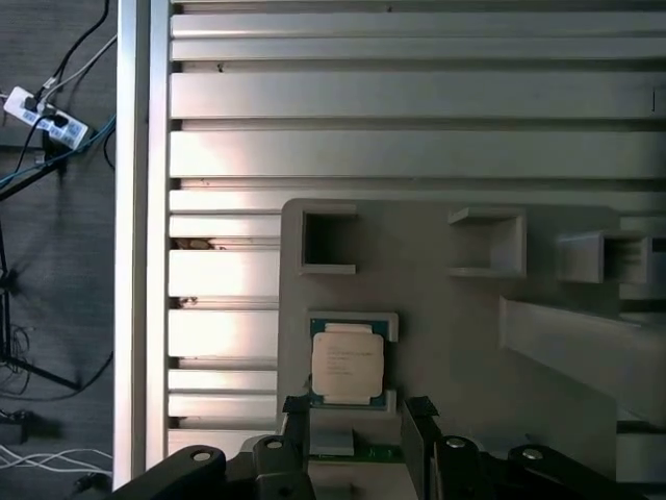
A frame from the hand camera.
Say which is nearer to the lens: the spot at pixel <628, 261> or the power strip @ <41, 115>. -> spot at pixel <628, 261>
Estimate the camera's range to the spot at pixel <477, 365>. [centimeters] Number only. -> 26.1
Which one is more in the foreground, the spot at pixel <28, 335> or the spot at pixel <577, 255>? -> spot at pixel <577, 255>
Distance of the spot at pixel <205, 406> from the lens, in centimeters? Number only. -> 27.2
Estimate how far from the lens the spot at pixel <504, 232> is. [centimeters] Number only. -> 24.1
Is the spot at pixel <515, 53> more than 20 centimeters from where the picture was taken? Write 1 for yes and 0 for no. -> 1
